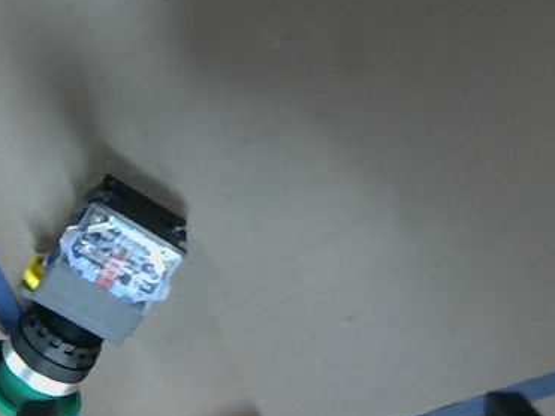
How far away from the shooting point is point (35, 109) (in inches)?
8.58

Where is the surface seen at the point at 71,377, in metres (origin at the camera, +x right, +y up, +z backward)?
(-0.066, -0.054, -0.220)

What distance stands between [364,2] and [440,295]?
4.24 inches

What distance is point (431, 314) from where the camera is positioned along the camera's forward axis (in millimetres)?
259

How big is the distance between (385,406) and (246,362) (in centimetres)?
5.6

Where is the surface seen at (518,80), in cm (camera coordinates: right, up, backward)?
(7.7, 4.1, -23.0)

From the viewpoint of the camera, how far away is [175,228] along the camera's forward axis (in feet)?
0.74

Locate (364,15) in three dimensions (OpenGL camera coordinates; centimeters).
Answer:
(2.7, 6.0, -21.7)

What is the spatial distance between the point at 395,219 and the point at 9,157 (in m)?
0.13

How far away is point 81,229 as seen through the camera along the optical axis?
20.5 cm

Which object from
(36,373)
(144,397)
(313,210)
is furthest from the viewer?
(144,397)

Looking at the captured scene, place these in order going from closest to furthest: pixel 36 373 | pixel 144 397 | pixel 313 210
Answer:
pixel 36 373 < pixel 313 210 < pixel 144 397

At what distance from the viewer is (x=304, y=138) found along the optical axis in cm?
23.0

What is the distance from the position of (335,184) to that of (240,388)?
0.09 metres

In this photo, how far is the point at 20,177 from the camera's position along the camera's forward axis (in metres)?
0.23

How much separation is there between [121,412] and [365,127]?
0.458 feet

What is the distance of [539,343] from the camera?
0.27 meters

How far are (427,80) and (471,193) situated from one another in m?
0.04

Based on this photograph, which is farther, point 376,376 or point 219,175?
point 376,376

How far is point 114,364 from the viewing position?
0.838ft

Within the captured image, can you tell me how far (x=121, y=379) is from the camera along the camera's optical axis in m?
0.26

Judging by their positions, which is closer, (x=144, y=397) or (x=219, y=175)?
(x=219, y=175)
